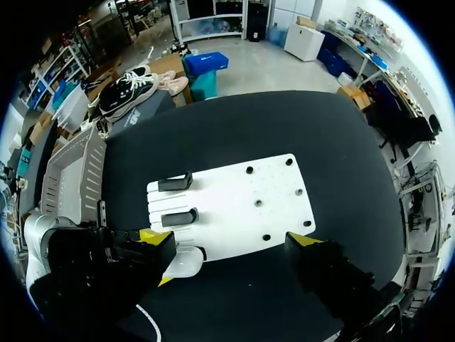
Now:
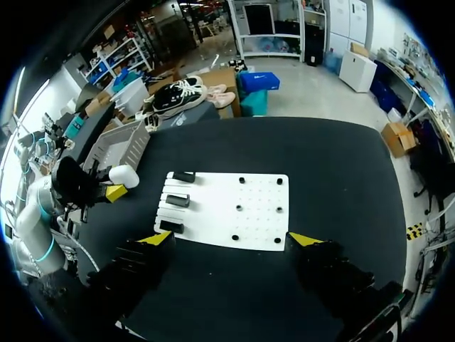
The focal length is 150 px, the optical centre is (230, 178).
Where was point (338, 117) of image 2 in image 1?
[289, 87]
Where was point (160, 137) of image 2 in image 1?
[118, 143]
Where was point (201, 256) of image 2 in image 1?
[234, 272]
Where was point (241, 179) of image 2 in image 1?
[249, 168]
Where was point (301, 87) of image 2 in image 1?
[246, 64]
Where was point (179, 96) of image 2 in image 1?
[129, 90]
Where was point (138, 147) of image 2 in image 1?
[96, 162]
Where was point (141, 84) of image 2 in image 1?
[80, 92]
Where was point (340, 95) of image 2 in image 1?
[287, 66]
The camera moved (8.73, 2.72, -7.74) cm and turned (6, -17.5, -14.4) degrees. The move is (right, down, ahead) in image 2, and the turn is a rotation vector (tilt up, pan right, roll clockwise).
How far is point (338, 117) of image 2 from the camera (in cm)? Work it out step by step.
Match in image 1: (289, 87)
Lens distortion: too large to triangulate
Depth by eye ≈ 128.9 cm
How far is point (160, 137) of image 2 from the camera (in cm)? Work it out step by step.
Match in image 1: (118, 143)
Lens distortion: too large to triangulate
Depth by eye ≈ 46.8 cm
